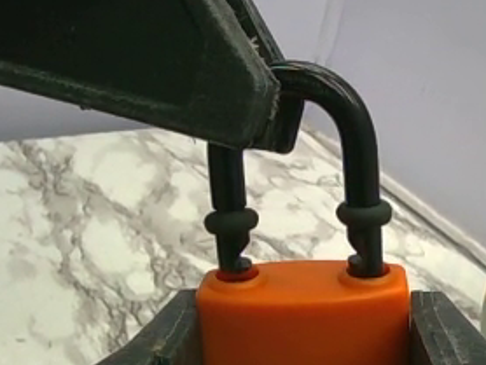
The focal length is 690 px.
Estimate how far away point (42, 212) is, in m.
0.61
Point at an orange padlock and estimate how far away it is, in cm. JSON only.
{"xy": [305, 337], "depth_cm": 13.2}
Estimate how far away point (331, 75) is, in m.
0.13
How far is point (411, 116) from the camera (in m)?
0.85
